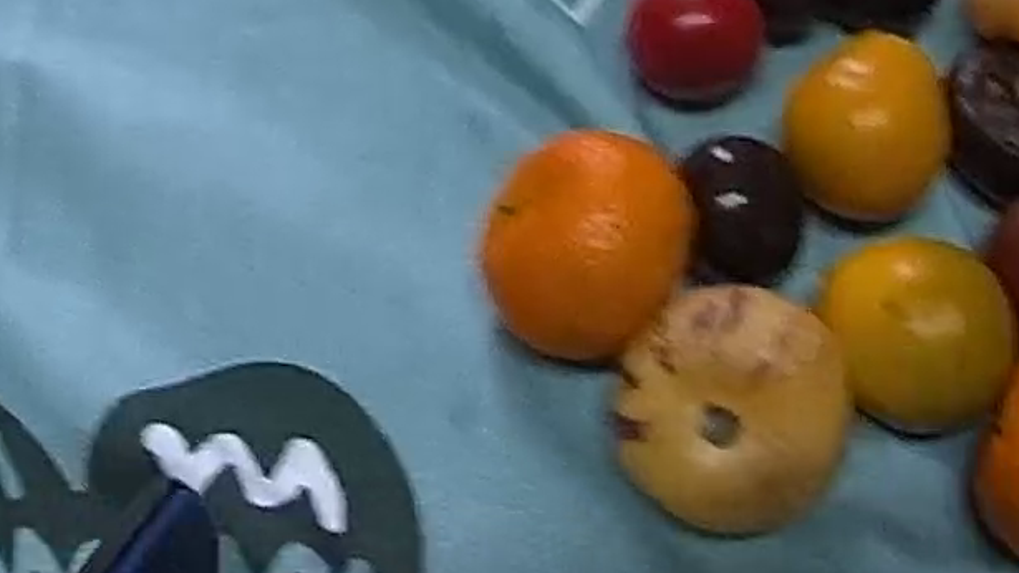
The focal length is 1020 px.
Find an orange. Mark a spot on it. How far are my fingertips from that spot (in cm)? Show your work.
Where the fingertips would meet: pixel (620, 459), depth: about 13.1 cm
Orange: pixel (590, 224), depth: about 18.6 cm
Forward = object depth - fingertip depth = 18.6 - 13.1 = 5.5 cm
Right of the fingertips: about -0.6 cm
Down from the fingertips: about -2.9 cm
Distance = sqrt(forward^2 + right^2 + down^2) = sqrt(5.5^2 + (-0.6)^2 + (-2.9)^2) = 6.2 cm
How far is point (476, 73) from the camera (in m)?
0.244
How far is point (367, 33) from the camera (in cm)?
24.9
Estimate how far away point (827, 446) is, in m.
0.177
